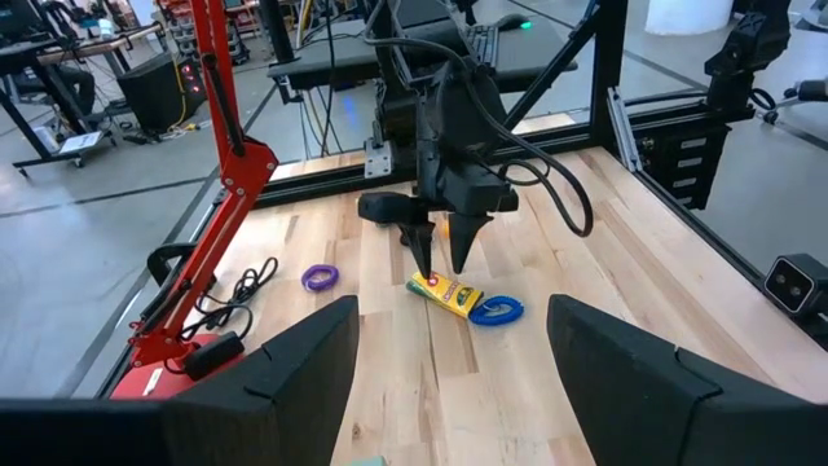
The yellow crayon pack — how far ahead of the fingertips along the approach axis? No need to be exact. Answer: 36cm
